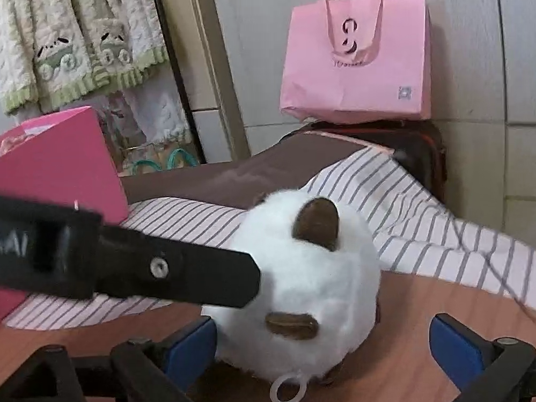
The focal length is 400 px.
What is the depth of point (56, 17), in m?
0.815
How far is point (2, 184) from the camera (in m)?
0.228
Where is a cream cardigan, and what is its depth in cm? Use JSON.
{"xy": [76, 27], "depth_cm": 87.5}
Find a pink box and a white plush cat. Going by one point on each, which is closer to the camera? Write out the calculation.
Pink box: pixel (64, 165), depth ≈ 27.6 cm
White plush cat: pixel (311, 313), depth ≈ 13.6 cm
Compare the depths: 13.6 < 27.6
Closer to the camera: white plush cat
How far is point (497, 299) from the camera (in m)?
0.189
